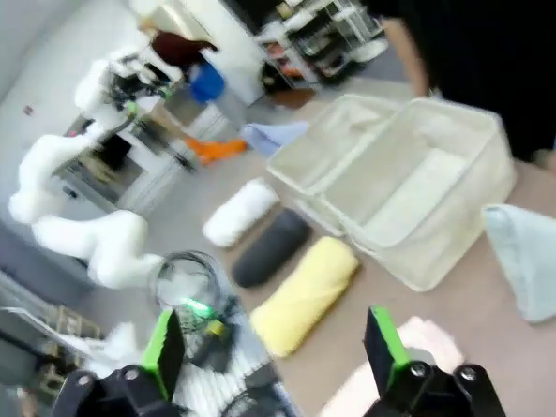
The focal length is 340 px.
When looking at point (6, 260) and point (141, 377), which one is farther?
point (6, 260)

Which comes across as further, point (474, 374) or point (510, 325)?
point (510, 325)

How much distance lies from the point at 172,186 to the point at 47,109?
1.969 metres

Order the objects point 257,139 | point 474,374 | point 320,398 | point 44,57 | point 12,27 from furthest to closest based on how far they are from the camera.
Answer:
1. point 44,57
2. point 12,27
3. point 257,139
4. point 320,398
5. point 474,374

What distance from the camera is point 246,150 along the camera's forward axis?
3546 millimetres

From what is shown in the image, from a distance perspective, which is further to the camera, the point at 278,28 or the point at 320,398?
the point at 278,28

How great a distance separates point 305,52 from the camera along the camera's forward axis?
2.942 m

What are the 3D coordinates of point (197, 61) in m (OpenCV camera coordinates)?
(-0.756, -1.387, 2.942)

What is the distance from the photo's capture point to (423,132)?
0.631 metres

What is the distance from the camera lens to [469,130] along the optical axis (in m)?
0.520

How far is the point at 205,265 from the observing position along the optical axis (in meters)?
1.059

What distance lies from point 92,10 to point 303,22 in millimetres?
2600

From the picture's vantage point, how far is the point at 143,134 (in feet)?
13.509

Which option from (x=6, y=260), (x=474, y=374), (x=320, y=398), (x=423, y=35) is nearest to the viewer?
(x=474, y=374)

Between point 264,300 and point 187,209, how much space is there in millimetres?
2999

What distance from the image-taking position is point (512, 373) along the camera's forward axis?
33.4 centimetres

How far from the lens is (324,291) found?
1.893 ft

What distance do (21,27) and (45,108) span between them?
3.577ft

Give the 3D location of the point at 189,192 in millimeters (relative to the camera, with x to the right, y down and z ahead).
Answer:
(-1010, -185, 3817)

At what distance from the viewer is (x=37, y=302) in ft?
12.315

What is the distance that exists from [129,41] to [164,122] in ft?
3.798

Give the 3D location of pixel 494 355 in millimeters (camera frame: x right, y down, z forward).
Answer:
(296, 199, 367)

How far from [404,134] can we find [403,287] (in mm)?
296
